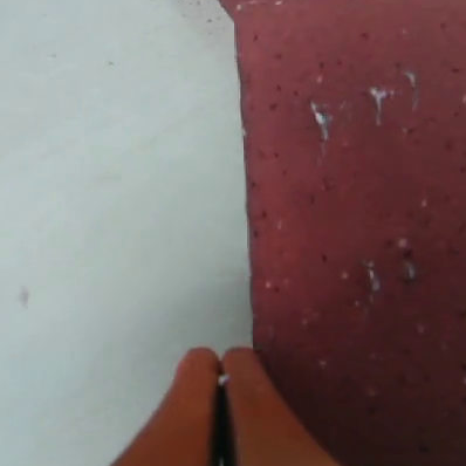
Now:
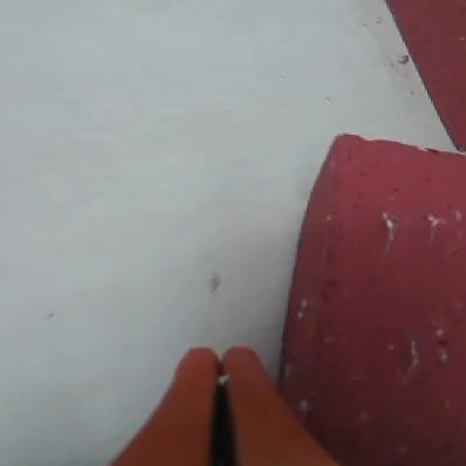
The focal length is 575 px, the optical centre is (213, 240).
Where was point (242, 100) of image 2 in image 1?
[19, 99]
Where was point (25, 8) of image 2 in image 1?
out of view
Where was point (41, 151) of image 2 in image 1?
out of view
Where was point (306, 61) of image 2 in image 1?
[84, 30]
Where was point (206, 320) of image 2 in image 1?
[19, 338]
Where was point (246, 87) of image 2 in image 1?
[20, 83]
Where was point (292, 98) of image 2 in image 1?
[74, 78]
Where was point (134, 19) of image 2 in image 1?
out of view
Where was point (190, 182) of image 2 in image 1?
out of view
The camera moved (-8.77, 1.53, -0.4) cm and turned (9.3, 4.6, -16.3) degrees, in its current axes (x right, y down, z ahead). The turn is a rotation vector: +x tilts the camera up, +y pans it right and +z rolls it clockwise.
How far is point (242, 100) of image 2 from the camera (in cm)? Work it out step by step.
Same point in image 1: (19, 99)
Lens distortion: small
With the camera's turn undone = (19, 99) rotated by (-9.3, -4.6, 16.3) degrees = (9, 137)
Parallax in x = 9 − 242 = -233 px
Pixels from centre = 9 − 213 = -204 px
Depth = (focal length × move right − pixels from centre × move ahead) ÷ parallax = (575 × (-8.77) − (-204) × (-0.4)) ÷ (-233) = (-5042.75 − 81.6) ÷ (-233) = -5124.35 ÷ (-233) = 22.0 cm
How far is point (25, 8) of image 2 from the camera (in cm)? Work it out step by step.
Same point in image 1: out of view, so can't triangulate
Estimated depth ≈ 20.1 cm
